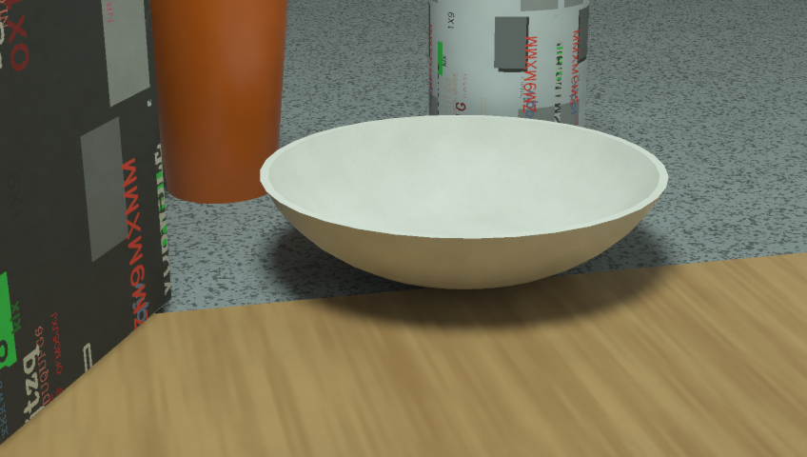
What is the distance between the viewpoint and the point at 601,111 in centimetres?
68.5

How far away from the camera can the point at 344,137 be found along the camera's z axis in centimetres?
52.5

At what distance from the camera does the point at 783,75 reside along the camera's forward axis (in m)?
0.76

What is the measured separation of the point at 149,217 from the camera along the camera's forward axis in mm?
427

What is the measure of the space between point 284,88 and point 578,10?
235 millimetres

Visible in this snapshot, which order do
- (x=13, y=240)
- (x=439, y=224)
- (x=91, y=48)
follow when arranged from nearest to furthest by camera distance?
(x=13, y=240) < (x=91, y=48) < (x=439, y=224)

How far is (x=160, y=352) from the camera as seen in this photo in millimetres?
410

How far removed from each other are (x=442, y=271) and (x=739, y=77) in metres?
0.39

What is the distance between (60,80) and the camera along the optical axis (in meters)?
0.37

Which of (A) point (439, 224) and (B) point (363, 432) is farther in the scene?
(A) point (439, 224)

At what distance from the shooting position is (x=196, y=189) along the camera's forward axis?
1.803 ft

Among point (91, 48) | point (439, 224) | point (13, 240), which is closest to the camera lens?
point (13, 240)

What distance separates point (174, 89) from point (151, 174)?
4.50 inches

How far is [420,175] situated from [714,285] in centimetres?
13.1

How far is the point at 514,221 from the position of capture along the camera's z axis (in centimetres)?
50.9

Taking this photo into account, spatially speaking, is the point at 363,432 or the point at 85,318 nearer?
the point at 363,432

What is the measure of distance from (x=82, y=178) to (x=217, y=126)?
0.16m

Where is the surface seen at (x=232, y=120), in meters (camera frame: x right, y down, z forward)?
(-0.069, -0.044, 0.537)

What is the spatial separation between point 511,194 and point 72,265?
7.85 inches

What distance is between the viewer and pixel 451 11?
546mm

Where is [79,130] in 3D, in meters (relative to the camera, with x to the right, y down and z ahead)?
(-0.093, -0.028, 0.380)

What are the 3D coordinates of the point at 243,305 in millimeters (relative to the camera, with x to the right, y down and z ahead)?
(-55, 26, 451)
